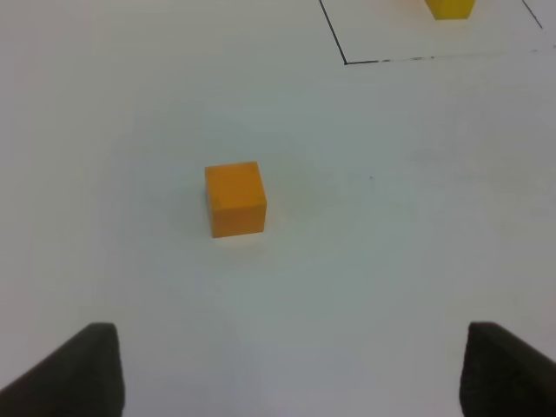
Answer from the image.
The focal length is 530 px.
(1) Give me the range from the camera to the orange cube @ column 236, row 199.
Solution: 14.6 inches
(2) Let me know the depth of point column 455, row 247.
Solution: 16.0 inches
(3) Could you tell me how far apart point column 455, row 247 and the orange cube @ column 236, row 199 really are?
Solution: 6.8 inches
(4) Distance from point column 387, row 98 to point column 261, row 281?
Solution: 9.2 inches
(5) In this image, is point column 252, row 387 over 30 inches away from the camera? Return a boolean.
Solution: False
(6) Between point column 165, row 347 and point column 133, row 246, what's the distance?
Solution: 3.3 inches
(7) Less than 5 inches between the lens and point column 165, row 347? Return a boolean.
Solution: False
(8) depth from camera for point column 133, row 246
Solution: 15.1 inches
